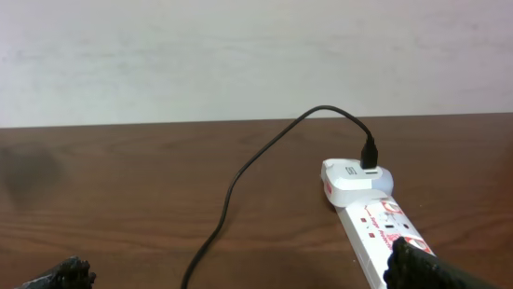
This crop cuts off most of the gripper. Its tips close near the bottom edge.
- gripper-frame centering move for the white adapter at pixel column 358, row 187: Right: 140mm, then down: 84mm.
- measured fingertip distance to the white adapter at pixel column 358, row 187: 269mm.
